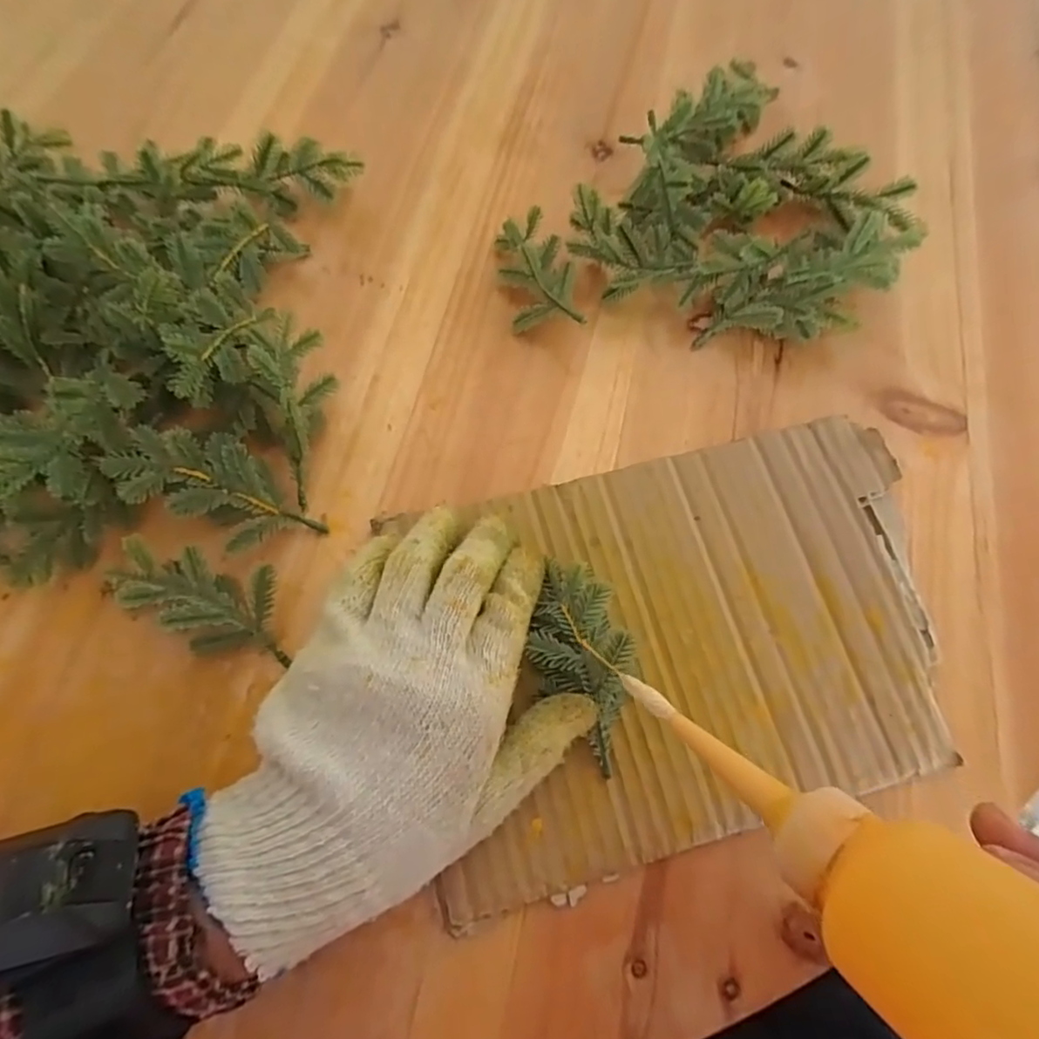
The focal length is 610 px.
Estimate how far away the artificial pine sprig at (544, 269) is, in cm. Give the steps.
Edges: (531, 207), (554, 315)
Physical size ≈ 6.3 cm
Size in the image = sqrt((554 - 531)^2 + (315 - 207)^2) = 110 px
Distance from the camera = focal length * physical size / size in the image = 610 * 6.3 / 110 = 34.9 cm
